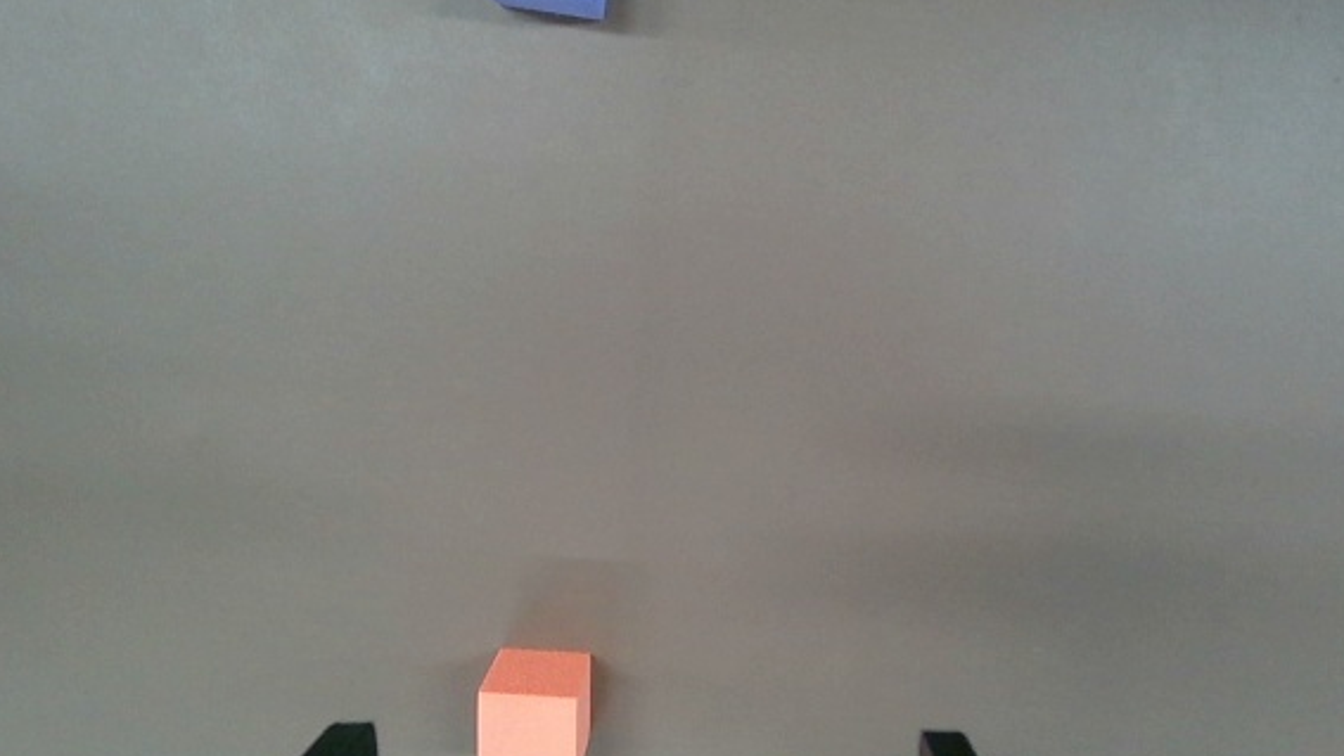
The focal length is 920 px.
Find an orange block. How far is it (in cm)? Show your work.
Position in the image: (534, 693)
Opposite edges: (477, 718), (589, 718)
Span in pixels = 589 − 477 = 112 px
Actual span ≈ 6.7 cm
Depth = focal length × actual span / span in pixels = 920 × 6.7 / 112 = 55.0 cm
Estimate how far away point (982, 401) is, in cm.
56.5
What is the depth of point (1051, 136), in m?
0.528
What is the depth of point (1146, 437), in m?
0.570
